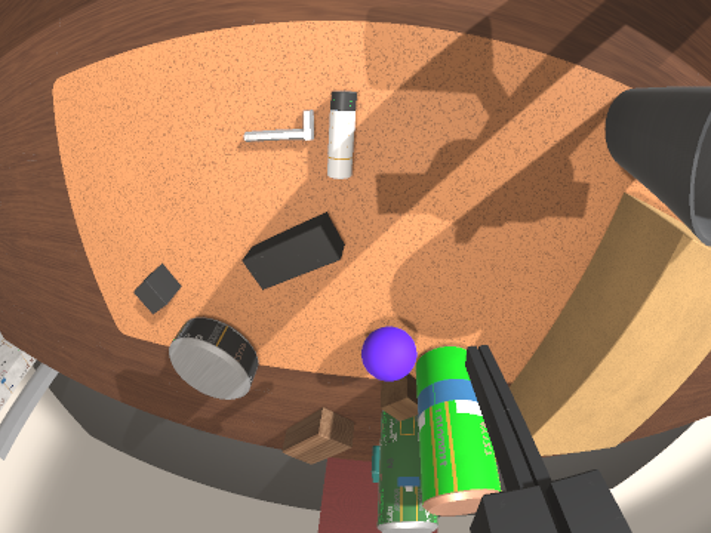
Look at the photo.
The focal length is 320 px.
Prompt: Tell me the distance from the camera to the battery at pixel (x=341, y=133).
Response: 6.5 inches from the camera.

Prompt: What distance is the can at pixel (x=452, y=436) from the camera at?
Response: The can at pixel (x=452, y=436) sits about 7.3 inches away.

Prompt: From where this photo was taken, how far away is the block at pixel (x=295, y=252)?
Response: Approximately 7.9 inches.

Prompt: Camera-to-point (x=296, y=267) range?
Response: Close to 8.1 inches.

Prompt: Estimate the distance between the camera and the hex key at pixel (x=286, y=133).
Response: The camera is 6.9 inches from the hex key at pixel (x=286, y=133).

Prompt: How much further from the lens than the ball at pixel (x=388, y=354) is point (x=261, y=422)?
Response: Looks like 5.8 inches.

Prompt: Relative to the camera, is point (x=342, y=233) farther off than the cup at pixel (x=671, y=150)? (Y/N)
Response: Y

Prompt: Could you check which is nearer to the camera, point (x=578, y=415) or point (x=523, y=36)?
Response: Looks like point (x=523, y=36).

